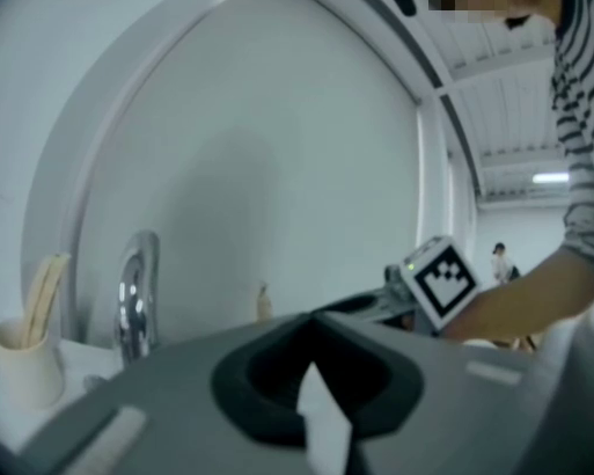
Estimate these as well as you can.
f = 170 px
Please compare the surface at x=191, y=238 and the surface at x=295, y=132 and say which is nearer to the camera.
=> The surface at x=191, y=238
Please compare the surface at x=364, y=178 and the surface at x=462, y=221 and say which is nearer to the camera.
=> The surface at x=364, y=178
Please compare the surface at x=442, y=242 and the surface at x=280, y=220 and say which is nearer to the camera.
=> The surface at x=442, y=242
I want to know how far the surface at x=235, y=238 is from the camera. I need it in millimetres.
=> 432 mm
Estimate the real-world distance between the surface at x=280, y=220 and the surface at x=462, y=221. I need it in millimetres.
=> 2179 mm
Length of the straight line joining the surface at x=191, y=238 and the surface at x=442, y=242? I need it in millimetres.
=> 453 mm
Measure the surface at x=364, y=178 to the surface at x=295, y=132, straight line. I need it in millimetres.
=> 365 mm
